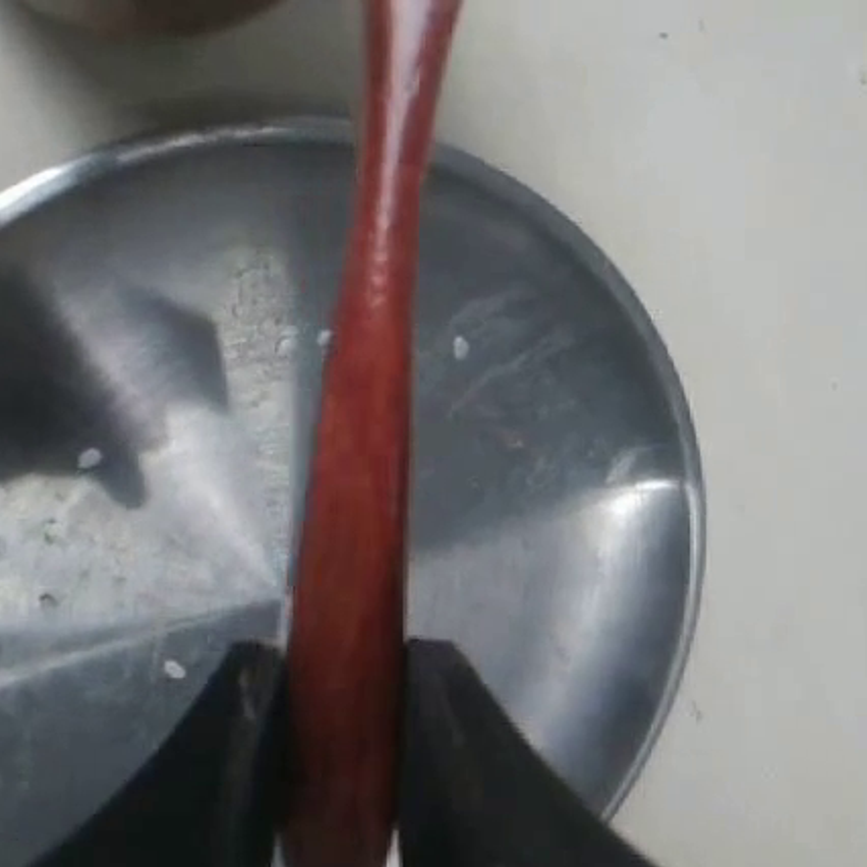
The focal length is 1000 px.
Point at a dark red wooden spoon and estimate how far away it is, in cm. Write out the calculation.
Position in the image: (347, 619)
Edge pixels: (316, 444), (409, 451)
Span in the image = sqrt((409 - 316)**2 + (451 - 444)**2) = 93 px
Physical span ~ 1.0 cm
Distance from the camera = focal length * physical span / span in the image = 1000 * 1.0 / 93 = 10.8 cm
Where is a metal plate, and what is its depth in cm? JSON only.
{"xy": [139, 296], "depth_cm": 19.5}
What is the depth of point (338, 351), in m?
0.110
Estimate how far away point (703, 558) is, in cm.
24.2
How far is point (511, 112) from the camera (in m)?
0.224
